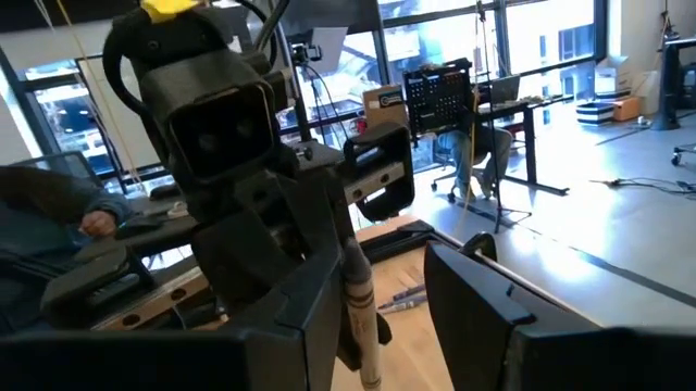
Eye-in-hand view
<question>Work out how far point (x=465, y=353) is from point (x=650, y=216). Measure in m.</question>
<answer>2.91</answer>
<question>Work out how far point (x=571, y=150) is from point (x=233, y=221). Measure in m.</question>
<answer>4.39</answer>
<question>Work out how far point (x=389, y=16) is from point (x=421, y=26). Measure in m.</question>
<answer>0.36</answer>
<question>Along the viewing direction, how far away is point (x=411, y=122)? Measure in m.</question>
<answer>2.27</answer>
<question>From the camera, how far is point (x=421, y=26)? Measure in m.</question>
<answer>3.61</answer>
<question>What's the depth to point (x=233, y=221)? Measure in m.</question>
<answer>0.15</answer>
